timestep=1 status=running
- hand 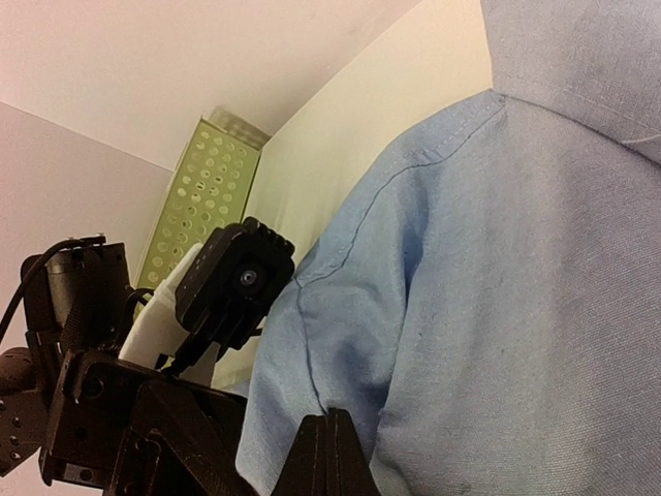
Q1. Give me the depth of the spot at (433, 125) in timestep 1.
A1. 0.125 meters

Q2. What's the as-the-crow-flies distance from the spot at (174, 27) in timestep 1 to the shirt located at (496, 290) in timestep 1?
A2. 0.345 meters

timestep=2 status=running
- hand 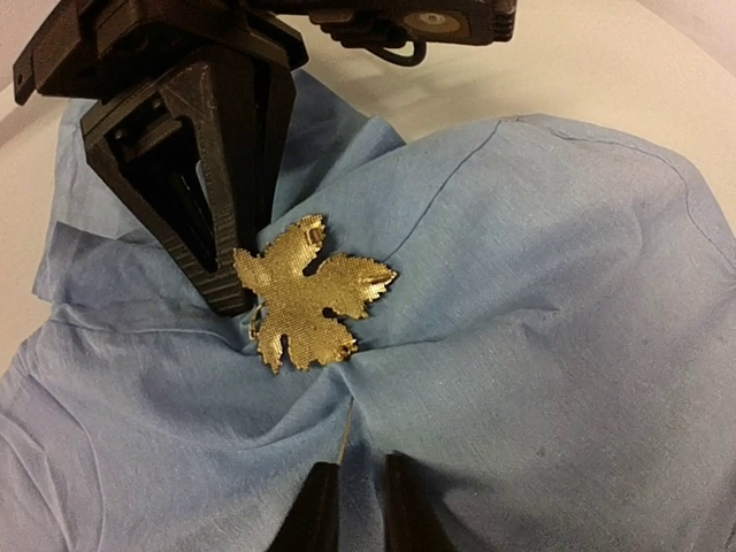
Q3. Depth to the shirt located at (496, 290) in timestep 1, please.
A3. 0.089 meters

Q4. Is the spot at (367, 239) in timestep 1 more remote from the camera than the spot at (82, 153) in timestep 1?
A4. No

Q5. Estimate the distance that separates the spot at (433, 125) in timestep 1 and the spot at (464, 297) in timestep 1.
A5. 0.067 meters

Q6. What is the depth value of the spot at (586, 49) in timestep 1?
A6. 0.074 meters

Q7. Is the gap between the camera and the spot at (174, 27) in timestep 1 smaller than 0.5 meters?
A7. Yes

